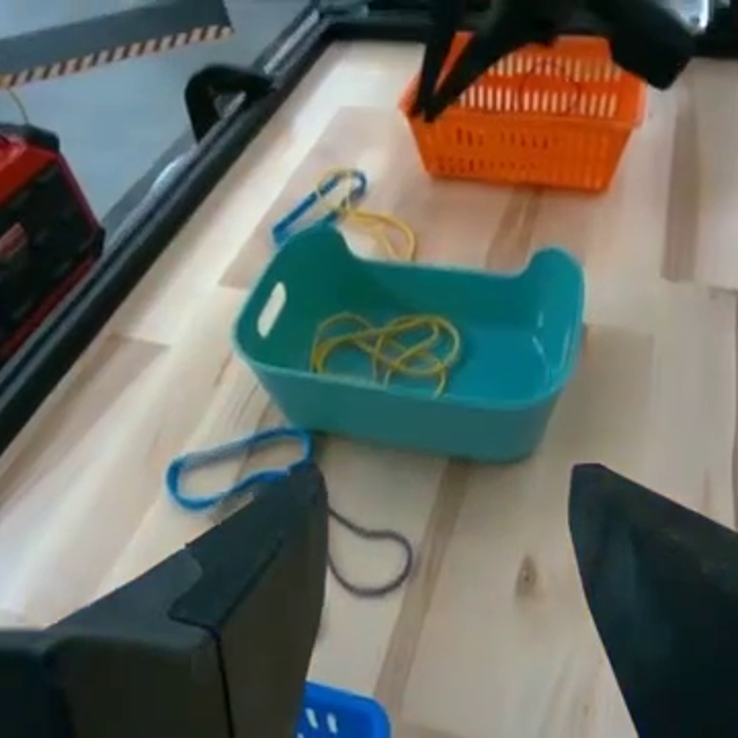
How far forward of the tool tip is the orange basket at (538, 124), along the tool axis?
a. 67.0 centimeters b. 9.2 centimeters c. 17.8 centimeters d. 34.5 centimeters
d.
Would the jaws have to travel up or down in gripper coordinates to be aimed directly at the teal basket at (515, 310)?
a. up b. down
b.
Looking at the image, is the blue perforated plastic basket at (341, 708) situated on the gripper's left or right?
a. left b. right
a.
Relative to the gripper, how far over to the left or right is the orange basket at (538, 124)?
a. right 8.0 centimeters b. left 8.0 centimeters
a.
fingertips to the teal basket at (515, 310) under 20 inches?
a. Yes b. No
a.
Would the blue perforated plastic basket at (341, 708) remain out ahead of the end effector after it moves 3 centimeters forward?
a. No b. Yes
b.
